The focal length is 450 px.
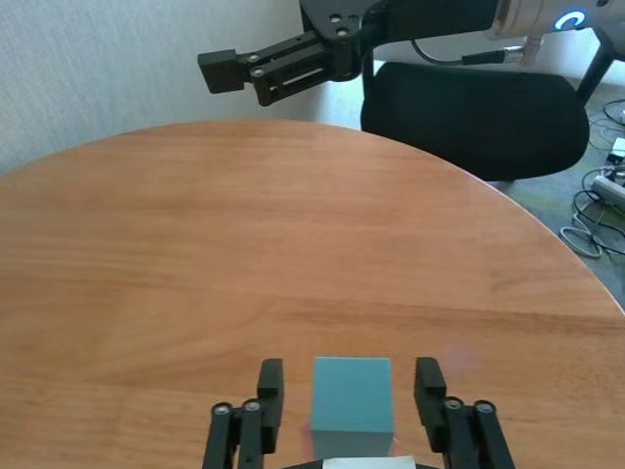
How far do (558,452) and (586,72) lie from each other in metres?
1.231

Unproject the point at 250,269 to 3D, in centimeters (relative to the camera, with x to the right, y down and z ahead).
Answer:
(-4.6, 2.6, 33.3)

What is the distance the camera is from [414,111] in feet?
3.700

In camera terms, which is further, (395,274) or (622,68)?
(622,68)

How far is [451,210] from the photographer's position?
1.209ft

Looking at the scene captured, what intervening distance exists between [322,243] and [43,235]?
229 millimetres

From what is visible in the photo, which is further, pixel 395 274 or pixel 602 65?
pixel 602 65

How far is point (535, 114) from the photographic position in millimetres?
1083

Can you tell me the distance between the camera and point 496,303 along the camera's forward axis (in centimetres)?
30.0

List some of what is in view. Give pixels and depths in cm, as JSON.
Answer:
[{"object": "top cube", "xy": [350, 402], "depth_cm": 15.4}, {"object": "black chair", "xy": [477, 114], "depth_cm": 109.7}]

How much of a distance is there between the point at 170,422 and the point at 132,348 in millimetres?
61

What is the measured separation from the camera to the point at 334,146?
444 millimetres

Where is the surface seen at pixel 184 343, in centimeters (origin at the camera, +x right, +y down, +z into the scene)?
(-8.2, 7.0, 29.0)

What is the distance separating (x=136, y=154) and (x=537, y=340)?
0.386 metres

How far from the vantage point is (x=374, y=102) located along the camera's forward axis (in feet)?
3.838

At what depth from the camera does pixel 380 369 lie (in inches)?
6.43

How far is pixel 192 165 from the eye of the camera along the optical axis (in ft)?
1.414

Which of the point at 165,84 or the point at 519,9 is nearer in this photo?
the point at 519,9
